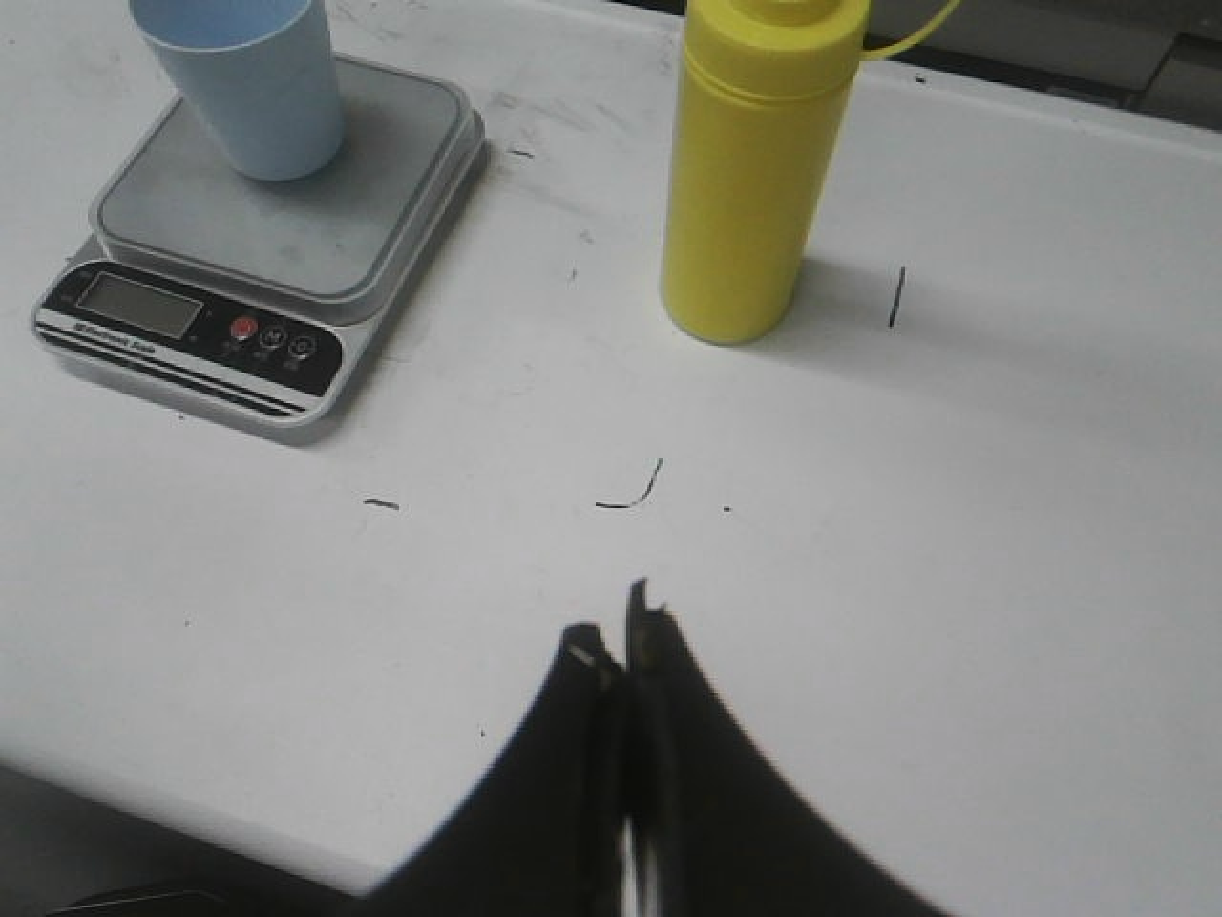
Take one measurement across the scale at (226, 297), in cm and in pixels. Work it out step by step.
True size ~ 14.9 cm
Edge pixels: (134, 152), (396, 306)
Size in pixels = sqrt((396 - 134)**2 + (306 - 152)**2) = 304 px
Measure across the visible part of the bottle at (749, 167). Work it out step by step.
True size ~ 5.7 cm
Edge pixels: (673, 160), (823, 175)
Size in pixels = sqrt((823 - 673)**2 + (175 - 160)**2) = 151 px
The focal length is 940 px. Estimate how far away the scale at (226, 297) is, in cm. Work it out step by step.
Distance = focal length * true size / size in pixels = 940 * 14.9 / 304 = 46.1 cm
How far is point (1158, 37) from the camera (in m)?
0.489
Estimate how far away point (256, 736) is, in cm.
35.3
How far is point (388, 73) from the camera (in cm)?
47.6
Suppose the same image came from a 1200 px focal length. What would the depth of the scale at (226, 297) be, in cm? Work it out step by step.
Distance = focal length * true size / size in pixels = 1200 * 14.9 / 304 = 58.8 cm
